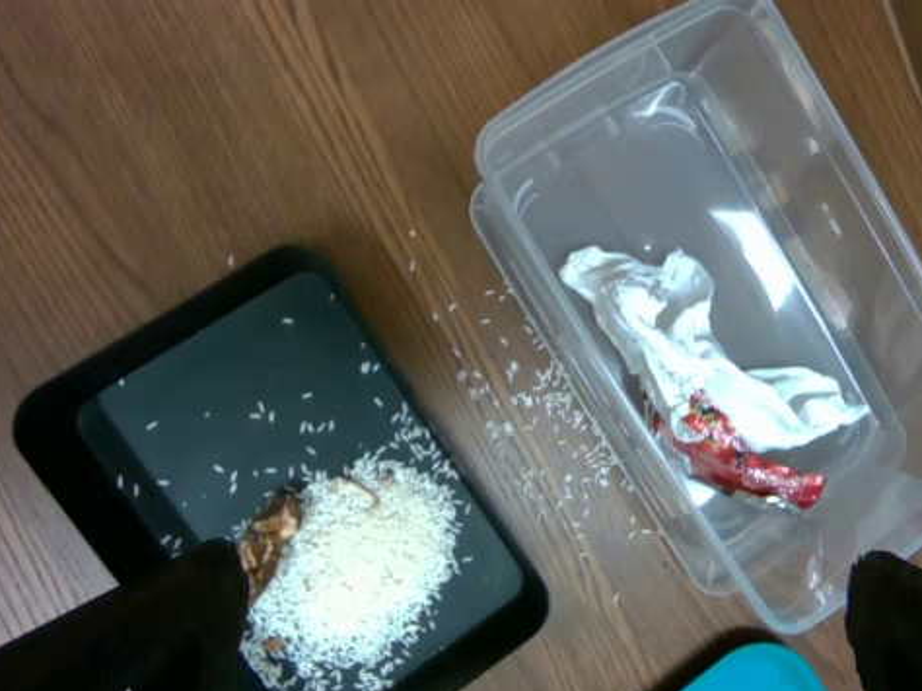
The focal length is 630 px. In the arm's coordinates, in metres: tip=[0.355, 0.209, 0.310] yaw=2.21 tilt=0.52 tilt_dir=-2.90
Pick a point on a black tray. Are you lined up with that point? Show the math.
Black tray: pixel (265, 341)
Going straight down, the gripper lands at: (442, 413)
Gap right in the picture ≈ -0.107 m
Gap up in the picture ≈ 0.044 m
Picture right, in the arm's axes = (cos(yaw), sin(yaw)) = (cos(2.21), sin(2.21)) = (-0.597, 0.803)
Picture up, in the arm's axes = (-sin(yaw), cos(yaw)) = (-0.803, -0.597)
Move = gap right × picture right + gap up × picture up = -0.107 × (-0.597, 0.803) + 0.044 × (-0.803, -0.597) = (0.029, -0.112) m
New position = tip + move = (0.355, 0.209) + (0.029, -0.112) = (0.384, 0.097) m
Distance to move = √(0.029² + (-0.112)²) = 0.116 m
Lined up (within 0.02 m)? 0.116 ≥ 0.02, so no
